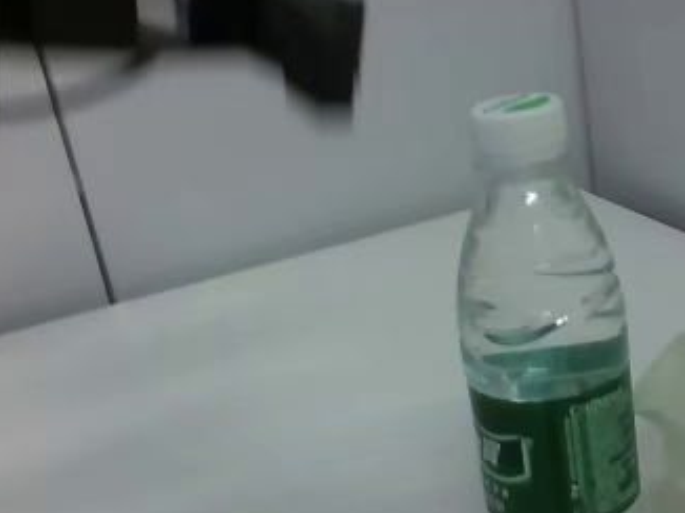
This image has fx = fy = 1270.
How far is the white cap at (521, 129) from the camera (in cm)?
41.0
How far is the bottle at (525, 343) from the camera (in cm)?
44.6
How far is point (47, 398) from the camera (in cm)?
71.6
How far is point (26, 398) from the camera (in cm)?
72.0
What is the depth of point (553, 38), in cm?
91.5
